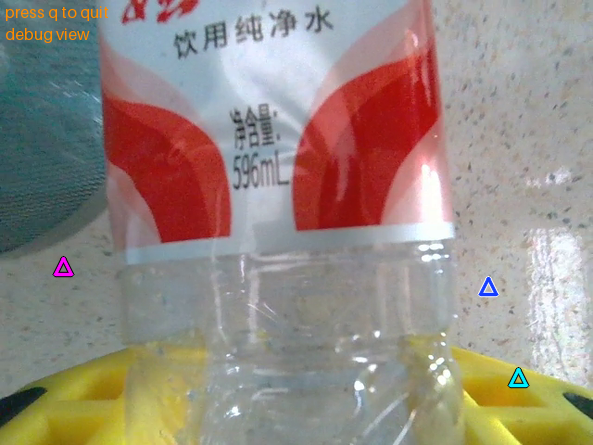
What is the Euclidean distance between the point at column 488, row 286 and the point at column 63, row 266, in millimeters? 220
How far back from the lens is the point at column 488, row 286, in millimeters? 161
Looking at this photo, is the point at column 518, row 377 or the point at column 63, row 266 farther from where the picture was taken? point at column 63, row 266
